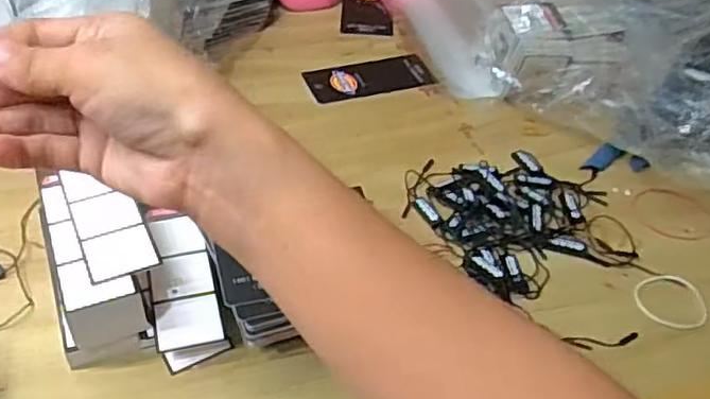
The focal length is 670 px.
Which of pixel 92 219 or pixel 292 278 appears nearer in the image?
pixel 292 278

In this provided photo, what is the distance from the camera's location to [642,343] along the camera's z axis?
1.275 ft

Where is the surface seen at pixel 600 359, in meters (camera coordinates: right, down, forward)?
(0.134, 0.089, 0.380)

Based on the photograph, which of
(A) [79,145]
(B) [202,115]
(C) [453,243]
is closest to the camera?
(B) [202,115]

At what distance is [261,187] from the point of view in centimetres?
22.6

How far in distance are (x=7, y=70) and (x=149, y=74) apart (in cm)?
6.3

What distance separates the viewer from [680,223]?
0.46 m

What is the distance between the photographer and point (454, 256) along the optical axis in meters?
0.43

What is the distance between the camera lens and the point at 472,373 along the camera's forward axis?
0.22 metres

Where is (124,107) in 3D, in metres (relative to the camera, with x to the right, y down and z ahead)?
(-0.078, -0.031, 0.222)

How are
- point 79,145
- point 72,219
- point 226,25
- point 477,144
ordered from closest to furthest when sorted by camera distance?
point 79,145 → point 72,219 → point 477,144 → point 226,25

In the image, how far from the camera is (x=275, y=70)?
57.7 cm

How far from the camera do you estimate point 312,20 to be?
25.33 inches

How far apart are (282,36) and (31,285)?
33.4 centimetres

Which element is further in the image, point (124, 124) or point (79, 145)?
point (79, 145)

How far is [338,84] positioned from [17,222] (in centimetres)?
27.6

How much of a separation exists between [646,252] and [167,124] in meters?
0.33

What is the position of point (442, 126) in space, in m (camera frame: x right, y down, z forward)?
(0.066, -0.056, 0.530)

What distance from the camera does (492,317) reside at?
23.0 centimetres

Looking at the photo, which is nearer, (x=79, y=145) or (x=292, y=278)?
(x=292, y=278)

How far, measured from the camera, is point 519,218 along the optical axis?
453 millimetres

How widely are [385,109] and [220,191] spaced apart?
0.33 meters
